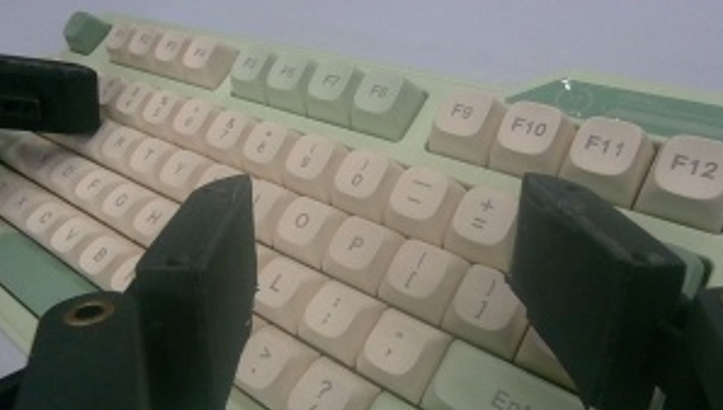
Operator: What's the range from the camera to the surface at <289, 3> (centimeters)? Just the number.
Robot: 27.0
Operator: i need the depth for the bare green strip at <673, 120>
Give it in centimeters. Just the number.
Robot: 13.0
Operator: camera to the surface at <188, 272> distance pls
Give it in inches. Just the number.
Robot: 2.9
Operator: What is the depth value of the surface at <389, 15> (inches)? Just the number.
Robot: 9.4
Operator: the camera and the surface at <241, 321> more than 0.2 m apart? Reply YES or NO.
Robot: NO
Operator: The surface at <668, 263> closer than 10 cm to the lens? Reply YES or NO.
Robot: YES
